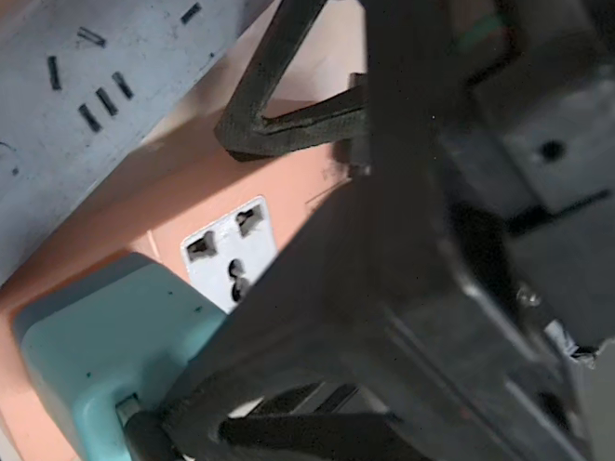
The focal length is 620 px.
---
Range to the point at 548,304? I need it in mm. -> About 109 millimetres.
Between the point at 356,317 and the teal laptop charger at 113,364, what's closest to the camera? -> The point at 356,317.
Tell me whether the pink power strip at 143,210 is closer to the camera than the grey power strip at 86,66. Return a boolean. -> False
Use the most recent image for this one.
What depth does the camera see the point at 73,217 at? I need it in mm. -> About 176 millimetres.
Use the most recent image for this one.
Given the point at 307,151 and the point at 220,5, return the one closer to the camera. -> The point at 220,5.
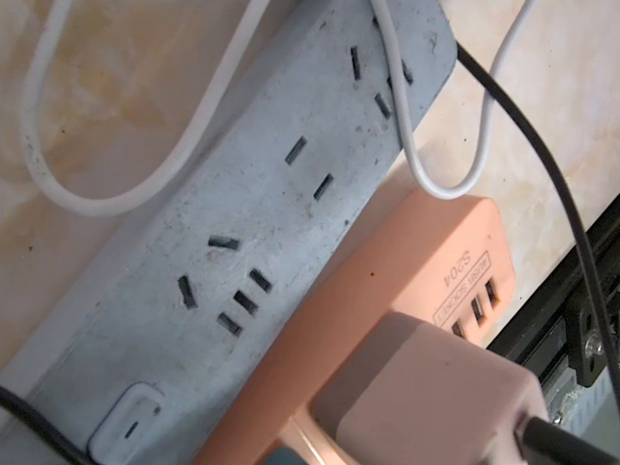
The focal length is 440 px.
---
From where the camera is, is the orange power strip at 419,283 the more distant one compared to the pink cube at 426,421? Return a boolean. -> True
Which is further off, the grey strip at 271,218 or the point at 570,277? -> The point at 570,277.
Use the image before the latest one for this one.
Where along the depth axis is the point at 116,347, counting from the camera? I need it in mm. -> About 139 millimetres.
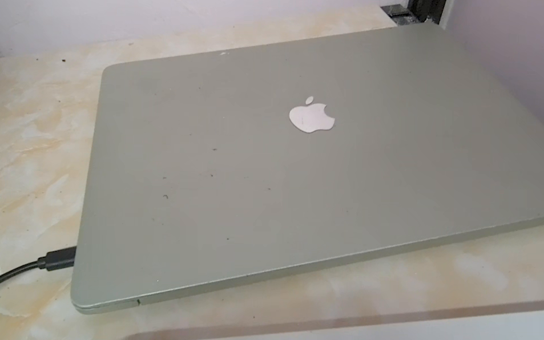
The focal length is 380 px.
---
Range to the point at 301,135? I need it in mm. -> About 283 millimetres.
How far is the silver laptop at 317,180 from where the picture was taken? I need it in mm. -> About 252 millimetres.
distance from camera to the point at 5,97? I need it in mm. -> About 331 millimetres.
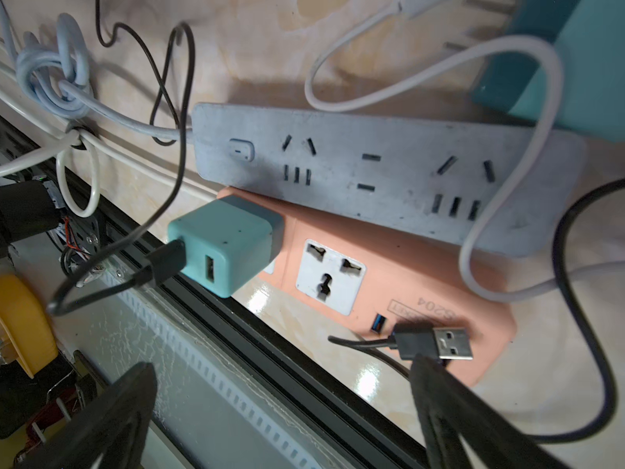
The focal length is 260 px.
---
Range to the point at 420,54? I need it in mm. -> About 122 millimetres.
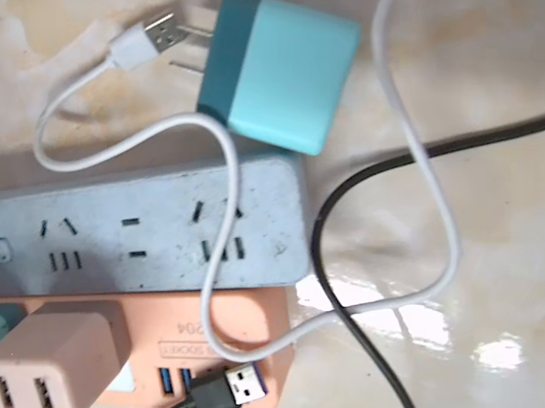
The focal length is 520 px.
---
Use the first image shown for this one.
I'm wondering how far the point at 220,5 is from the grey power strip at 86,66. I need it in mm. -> About 46 millimetres.
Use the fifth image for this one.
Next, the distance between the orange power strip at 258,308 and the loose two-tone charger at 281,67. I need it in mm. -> About 79 millimetres.
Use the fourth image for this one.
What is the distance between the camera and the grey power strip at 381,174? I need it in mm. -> About 120 millimetres.
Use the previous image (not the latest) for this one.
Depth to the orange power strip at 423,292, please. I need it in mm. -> About 127 millimetres.
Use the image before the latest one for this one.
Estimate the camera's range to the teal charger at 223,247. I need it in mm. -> About 110 millimetres.
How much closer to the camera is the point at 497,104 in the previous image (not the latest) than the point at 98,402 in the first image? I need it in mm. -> 30 millimetres.
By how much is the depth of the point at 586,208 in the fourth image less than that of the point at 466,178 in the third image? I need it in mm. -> 133 millimetres.
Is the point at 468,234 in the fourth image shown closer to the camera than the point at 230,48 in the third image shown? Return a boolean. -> True
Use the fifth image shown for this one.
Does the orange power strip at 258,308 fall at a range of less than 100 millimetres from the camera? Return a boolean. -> False
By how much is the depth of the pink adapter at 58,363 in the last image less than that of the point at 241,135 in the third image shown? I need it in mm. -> 119 millimetres.
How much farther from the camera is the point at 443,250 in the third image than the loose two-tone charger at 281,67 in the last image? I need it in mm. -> 47 millimetres.
